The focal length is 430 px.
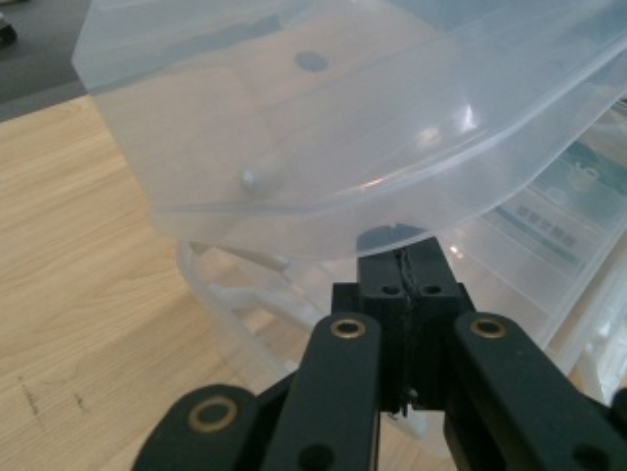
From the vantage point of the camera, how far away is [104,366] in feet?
0.929

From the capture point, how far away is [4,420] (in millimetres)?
261

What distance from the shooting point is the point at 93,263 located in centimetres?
33.1

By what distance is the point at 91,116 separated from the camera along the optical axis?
438 millimetres

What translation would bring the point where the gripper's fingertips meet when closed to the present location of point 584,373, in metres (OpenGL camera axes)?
(0.130, -0.069, -0.109)

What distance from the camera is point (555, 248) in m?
0.341

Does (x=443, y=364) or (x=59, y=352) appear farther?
(x=59, y=352)

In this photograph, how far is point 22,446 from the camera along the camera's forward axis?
0.830ft

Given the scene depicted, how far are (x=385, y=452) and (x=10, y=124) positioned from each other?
438mm

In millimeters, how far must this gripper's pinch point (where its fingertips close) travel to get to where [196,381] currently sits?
209

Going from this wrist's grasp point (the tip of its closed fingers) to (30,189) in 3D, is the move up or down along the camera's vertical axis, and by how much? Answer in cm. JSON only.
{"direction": "up", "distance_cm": 4.6}

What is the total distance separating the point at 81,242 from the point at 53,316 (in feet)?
0.209

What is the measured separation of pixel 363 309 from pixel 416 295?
11 mm

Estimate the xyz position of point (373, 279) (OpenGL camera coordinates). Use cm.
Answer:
(1.2, -0.9, -8.7)

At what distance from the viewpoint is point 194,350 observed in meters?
0.293

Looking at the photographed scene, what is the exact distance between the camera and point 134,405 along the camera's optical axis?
10.58 inches

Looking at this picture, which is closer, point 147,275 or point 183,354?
point 183,354

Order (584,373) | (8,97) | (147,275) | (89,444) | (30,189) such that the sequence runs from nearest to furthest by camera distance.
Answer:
(584,373) < (89,444) < (147,275) < (30,189) < (8,97)

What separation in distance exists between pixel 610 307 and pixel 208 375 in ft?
0.789

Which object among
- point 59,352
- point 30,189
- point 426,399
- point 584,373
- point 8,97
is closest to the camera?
point 426,399

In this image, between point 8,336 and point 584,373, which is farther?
point 8,336

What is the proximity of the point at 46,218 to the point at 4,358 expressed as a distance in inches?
4.59

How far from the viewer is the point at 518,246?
0.347 meters

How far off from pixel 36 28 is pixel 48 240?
1.666 metres

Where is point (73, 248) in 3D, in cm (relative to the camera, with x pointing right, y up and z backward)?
(-18.1, -1.0, -33.8)

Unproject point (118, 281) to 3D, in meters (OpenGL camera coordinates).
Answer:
(-0.141, -0.034, -0.322)

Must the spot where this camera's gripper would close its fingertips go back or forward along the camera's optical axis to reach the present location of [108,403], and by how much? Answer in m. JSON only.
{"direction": "forward", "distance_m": 0.157}
